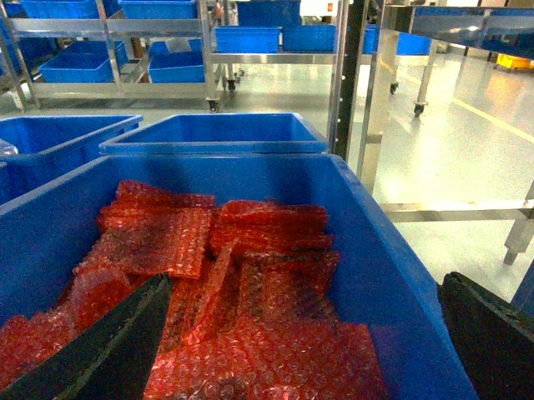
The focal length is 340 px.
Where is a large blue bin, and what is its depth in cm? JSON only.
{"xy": [204, 133], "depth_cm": 93.5}
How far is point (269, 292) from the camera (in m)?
0.34
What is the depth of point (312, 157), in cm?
48.6
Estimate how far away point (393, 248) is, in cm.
23.3
